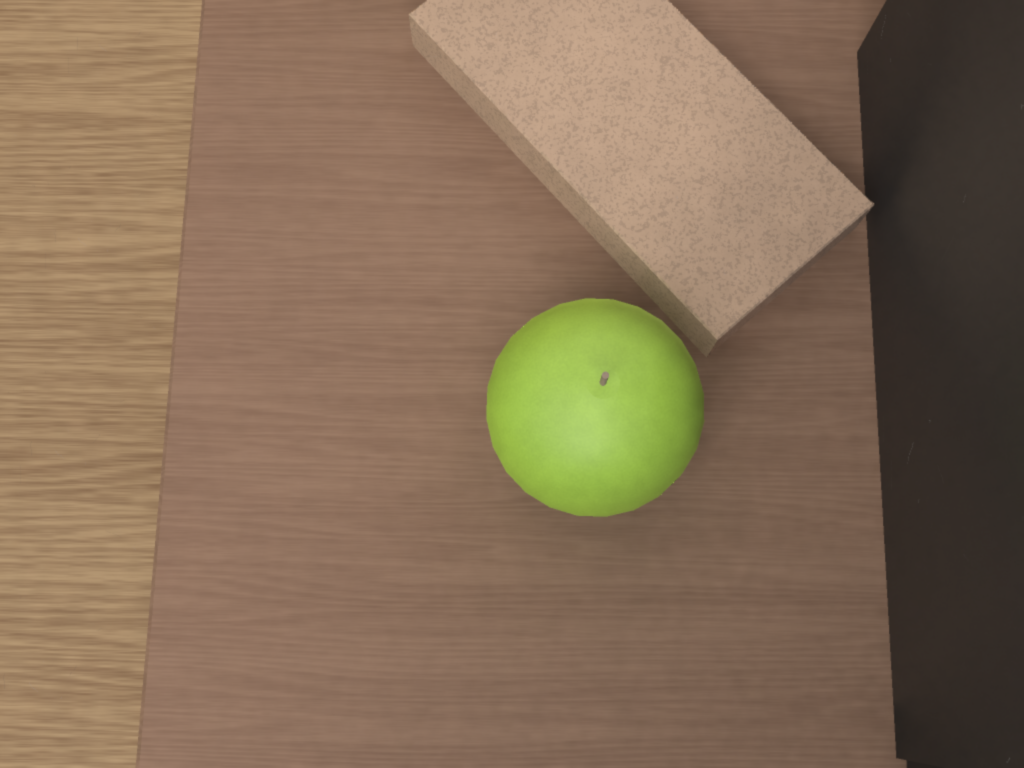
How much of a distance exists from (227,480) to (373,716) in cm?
11.3

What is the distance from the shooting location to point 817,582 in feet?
1.550

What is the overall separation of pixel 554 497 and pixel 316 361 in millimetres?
128

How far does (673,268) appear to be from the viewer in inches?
18.75

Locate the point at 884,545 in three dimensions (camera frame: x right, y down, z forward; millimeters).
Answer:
(152, 66, 476)

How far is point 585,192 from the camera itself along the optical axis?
48.4 centimetres

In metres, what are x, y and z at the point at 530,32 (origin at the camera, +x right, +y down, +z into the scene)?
(0.008, -0.151, 0.502)

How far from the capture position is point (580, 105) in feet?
1.620

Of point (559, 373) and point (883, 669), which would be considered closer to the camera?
point (559, 373)

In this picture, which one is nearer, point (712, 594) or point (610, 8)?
point (712, 594)

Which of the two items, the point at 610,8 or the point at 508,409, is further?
the point at 610,8

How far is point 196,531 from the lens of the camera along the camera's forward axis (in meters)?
0.475

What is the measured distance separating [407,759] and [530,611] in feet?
0.244

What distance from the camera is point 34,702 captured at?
1.043 metres

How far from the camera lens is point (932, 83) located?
435 mm

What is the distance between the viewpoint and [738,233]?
48.0 centimetres

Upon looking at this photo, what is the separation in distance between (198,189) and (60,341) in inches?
26.94
